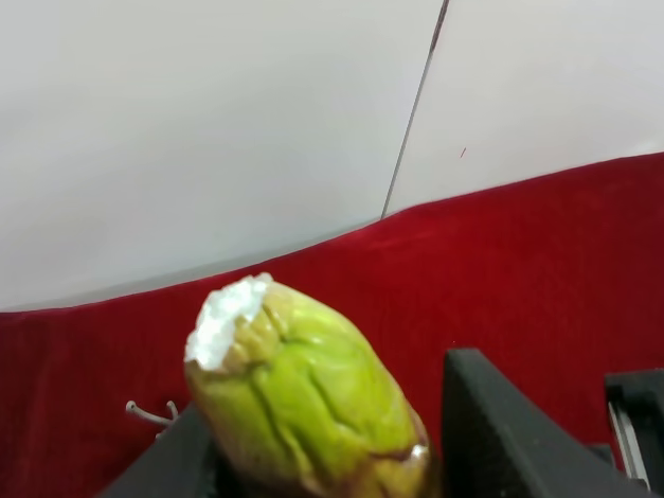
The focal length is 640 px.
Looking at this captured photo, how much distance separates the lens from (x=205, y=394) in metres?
0.082

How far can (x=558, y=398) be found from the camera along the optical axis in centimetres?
48.2

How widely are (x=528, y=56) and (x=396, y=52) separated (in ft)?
0.473

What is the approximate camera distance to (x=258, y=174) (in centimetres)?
52.2

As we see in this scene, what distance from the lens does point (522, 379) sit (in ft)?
1.609

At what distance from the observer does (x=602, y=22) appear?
0.587m

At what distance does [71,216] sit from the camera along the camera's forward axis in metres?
0.468

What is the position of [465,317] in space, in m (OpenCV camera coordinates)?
(0.109, 0.056, 0.529)

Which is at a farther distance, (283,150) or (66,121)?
(283,150)

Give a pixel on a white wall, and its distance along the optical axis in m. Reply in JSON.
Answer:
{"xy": [204, 121], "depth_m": 0.465}

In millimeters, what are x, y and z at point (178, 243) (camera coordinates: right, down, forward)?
(-126, -5, 531)

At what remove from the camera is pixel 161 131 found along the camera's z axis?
0.455 meters

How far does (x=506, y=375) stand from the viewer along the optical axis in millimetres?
492

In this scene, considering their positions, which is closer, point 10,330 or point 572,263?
point 10,330

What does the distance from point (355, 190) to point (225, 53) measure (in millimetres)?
195

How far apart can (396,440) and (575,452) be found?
22 mm

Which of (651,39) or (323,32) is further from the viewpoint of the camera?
(651,39)

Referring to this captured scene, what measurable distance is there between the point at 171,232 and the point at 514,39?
1.079 feet
